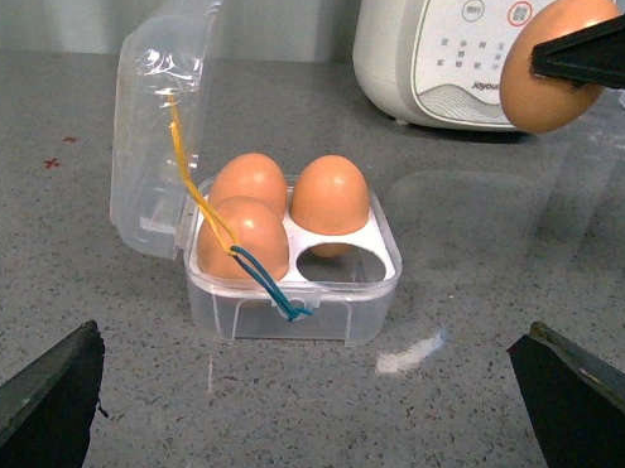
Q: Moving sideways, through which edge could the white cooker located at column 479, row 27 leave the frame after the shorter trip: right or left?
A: right
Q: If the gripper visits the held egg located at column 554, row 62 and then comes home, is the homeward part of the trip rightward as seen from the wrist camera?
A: no
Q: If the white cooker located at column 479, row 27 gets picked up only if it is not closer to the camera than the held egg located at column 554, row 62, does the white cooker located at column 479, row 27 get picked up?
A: yes
